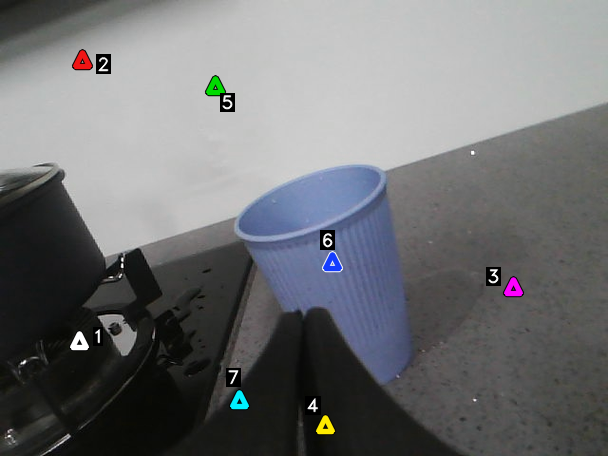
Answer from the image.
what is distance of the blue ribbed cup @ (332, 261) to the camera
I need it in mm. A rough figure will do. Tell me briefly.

Somewhere near 219 millimetres.

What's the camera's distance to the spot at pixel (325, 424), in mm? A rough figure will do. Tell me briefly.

Estimated at 67 millimetres.

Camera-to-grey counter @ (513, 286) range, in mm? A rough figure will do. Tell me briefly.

It's roughly 306 millimetres from the lens.

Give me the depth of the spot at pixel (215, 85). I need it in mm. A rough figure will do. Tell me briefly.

I'd estimate 528 millimetres.

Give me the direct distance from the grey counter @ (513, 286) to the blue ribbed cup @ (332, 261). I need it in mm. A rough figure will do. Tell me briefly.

I'd say 153 millimetres.

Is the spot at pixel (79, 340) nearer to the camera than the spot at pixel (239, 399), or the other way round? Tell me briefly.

The closer one is the spot at pixel (239, 399).

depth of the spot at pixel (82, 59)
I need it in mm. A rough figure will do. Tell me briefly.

Somewhere near 518 millimetres.

